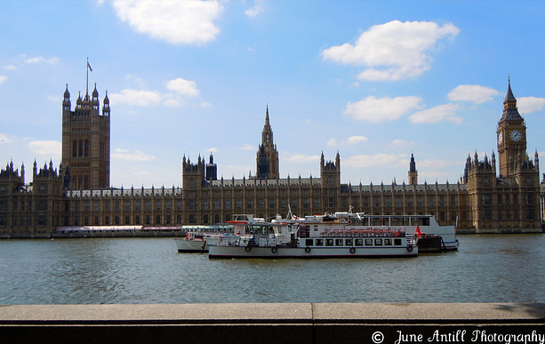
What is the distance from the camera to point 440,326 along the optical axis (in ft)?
20.5

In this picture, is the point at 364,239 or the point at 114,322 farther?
the point at 364,239

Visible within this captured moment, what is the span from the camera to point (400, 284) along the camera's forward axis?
34.7m

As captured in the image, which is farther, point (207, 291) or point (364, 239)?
point (364, 239)

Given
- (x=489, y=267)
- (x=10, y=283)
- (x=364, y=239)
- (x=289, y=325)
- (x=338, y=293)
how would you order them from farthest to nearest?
(x=364, y=239) > (x=489, y=267) > (x=10, y=283) > (x=338, y=293) > (x=289, y=325)

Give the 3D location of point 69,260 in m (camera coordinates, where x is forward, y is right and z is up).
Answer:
(55.55, -22.54, -9.80)

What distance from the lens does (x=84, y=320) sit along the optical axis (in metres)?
6.27

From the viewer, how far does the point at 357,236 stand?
56456mm

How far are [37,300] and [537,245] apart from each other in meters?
65.9

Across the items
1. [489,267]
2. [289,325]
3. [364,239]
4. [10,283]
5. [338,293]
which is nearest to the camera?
[289,325]

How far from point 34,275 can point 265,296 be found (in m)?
22.6

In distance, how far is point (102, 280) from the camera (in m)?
38.6

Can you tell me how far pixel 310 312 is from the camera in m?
6.63

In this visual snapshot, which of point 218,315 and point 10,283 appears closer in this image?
point 218,315

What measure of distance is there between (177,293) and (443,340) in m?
27.5

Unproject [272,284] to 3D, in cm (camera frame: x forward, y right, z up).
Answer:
(3505, 0, -792)

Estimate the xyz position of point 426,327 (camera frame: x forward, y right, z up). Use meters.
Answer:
(6.24, 1.92, -1.94)

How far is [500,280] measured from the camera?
36630 millimetres

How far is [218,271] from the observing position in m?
43.4

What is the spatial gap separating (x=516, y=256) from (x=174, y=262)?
120ft

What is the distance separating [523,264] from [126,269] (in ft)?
120

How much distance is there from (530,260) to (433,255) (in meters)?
10.4

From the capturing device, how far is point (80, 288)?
114 ft
